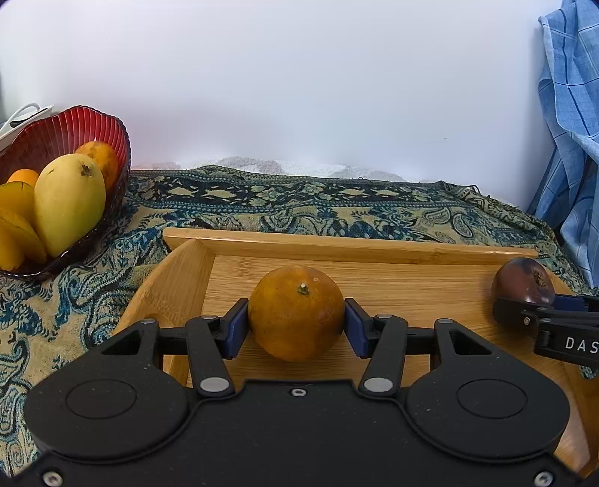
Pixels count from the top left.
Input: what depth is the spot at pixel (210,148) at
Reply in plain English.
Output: The scene depth at the spot at pixel (210,148) is 0.405 m.
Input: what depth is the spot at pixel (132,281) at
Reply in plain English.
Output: The scene depth at the spot at pixel (132,281) is 0.169 m.
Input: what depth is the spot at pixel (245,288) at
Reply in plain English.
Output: The scene depth at the spot at pixel (245,288) is 0.188 m.
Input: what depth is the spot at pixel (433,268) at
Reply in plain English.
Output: The scene depth at the spot at pixel (433,268) is 0.220 m.
